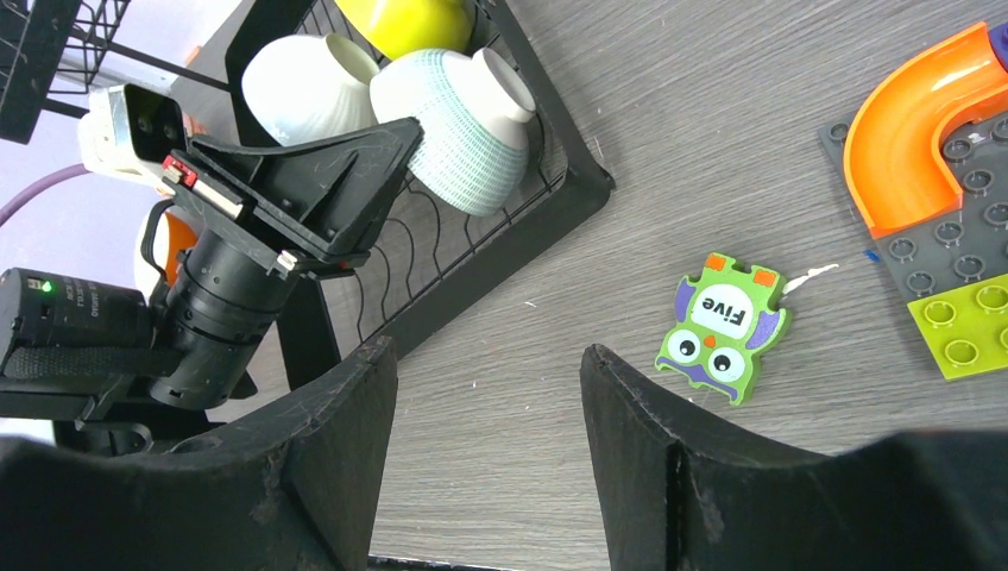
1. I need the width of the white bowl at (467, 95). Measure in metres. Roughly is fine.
0.09 m
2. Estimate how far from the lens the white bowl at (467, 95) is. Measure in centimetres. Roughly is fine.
28 cm
